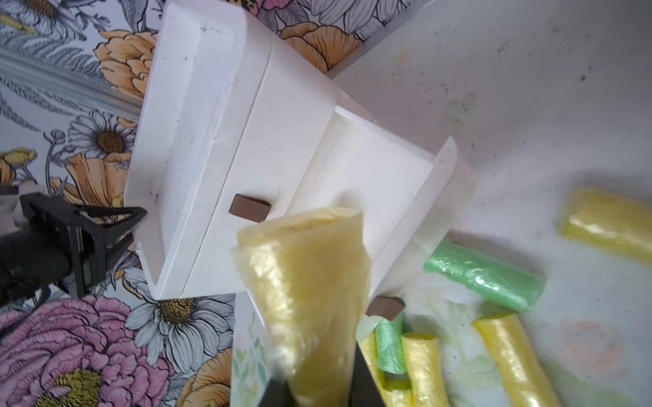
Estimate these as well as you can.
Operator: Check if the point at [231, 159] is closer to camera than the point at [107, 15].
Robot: Yes
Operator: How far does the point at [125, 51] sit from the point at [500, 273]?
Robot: About 68.4 centimeters
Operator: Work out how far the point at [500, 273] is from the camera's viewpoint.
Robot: About 21.5 centimeters
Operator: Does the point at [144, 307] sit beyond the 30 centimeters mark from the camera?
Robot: Yes
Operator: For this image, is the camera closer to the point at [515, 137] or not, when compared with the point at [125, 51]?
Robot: Yes
